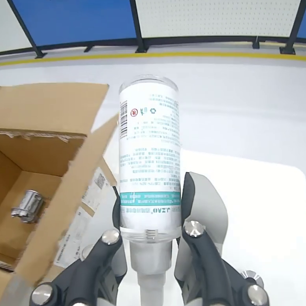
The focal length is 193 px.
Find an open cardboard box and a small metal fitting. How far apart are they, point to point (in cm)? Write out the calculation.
Open cardboard box: at (42, 109), depth ≈ 37.0 cm
Small metal fitting: at (27, 205), depth ≈ 40.9 cm
Difference in the image plane ≈ 20.3 cm
Depth difference = 40.9 - 37.0 = 3.9 cm
Distance = √(difference in the image plane² + depth difference²) = √(20.3² + 3.9²) = 20.7 cm
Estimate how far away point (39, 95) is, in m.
0.387
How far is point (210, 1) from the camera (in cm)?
162.0
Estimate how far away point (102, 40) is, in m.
2.100
